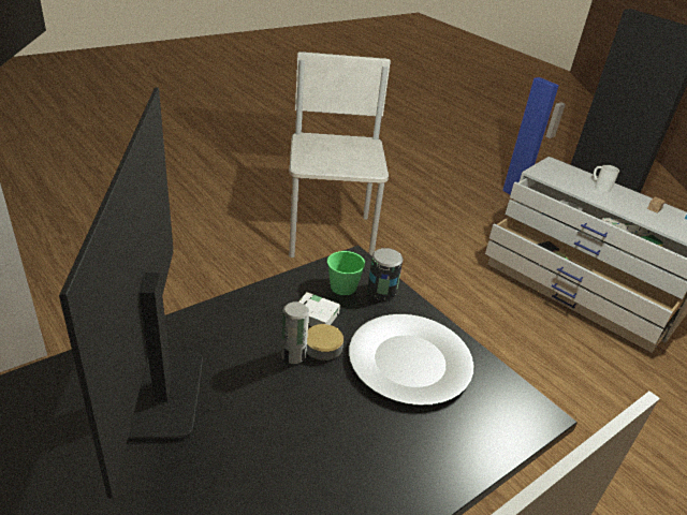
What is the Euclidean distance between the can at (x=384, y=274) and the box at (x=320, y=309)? 0.6 feet
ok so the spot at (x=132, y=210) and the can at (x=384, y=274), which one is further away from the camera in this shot the can at (x=384, y=274)
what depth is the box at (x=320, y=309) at 4.6 feet
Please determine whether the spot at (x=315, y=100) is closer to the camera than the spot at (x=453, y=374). no
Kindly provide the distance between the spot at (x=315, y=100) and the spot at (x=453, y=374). 6.2 feet
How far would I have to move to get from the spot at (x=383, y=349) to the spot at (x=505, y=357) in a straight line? 4.2 feet
